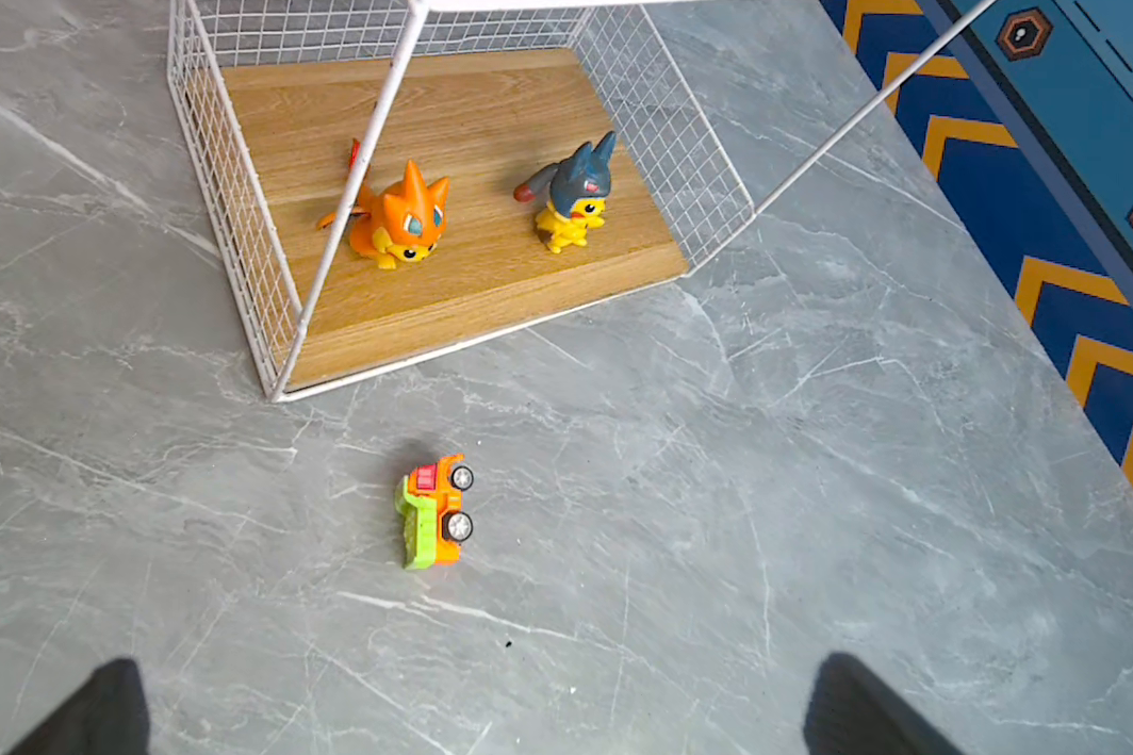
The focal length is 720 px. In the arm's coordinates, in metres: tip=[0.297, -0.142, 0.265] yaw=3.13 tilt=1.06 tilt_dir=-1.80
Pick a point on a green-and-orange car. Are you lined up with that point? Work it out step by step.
Green-and-orange car: at (428, 498)
Going straight down, the gripper lands at: (246, 746)
Error right in the picture ≈ 0.065 m
Error up in the picture ≈ 0.095 m
Picture right, in the arm's axes = (cos(yaw), sin(yaw)) = (cos(3.13), sin(3.13)) = (-1.000, 0.012)
Picture up, in the arm's axes = (-sin(yaw), cos(yaw)) = (-0.012, -1.000)
Move = error right × picture right + error up × picture up = 0.065 × (-1.000, 0.012) + 0.095 × (-0.012, -1.000) = (-0.066, -0.094) m
Goal = tip + move = (0.297, -0.142) + (-0.066, -0.094) = (0.231, -0.236) m
Distance to move = √((-0.066)² + (-0.094)²) = 0.115 m
Lined up (within 0.02 m)? 0.115 ≥ 0.02, so no
